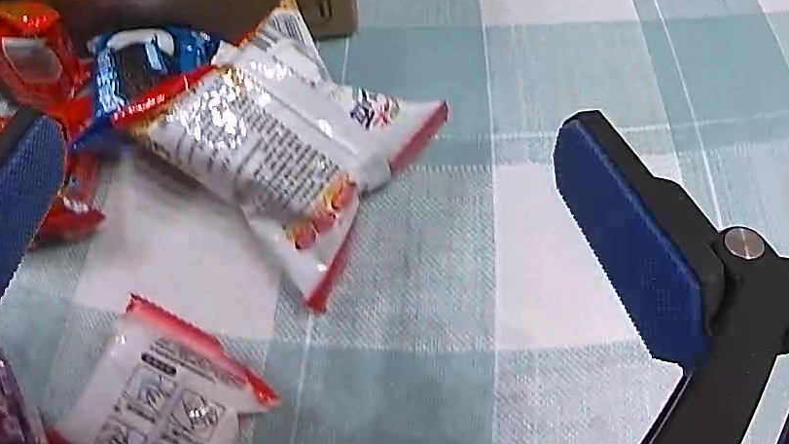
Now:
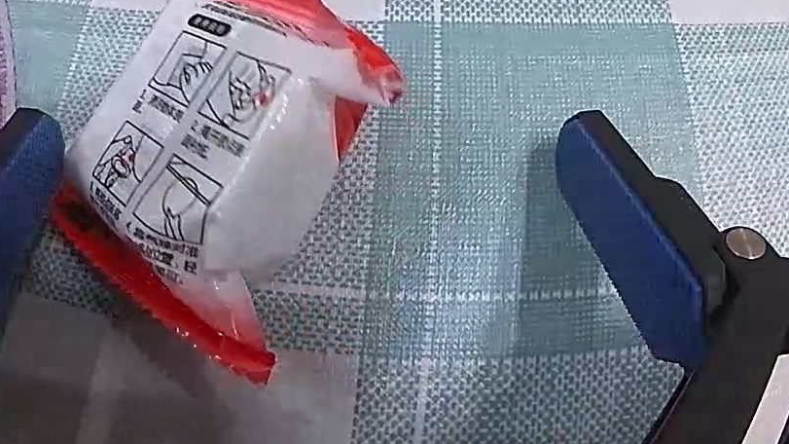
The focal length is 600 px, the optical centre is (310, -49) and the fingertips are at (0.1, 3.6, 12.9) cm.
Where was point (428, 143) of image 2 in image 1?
[288, 431]
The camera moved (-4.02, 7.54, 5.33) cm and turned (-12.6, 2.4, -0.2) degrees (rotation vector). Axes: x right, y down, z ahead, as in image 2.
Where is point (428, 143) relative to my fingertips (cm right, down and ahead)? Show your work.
Match in image 1: (288, 431)
Lens distortion: too large to triangulate
Estimated depth ≈ 12.4 cm
Right of the camera ≈ 2.6 cm
Down from the camera ≈ 4.2 cm
Offset = (right, down, depth) - fingertips = (2.6, 4.2, 12.4) - (0.1, 3.6, 12.9) = (2.5, 0.6, -0.5) cm
Between the fingers? maybe
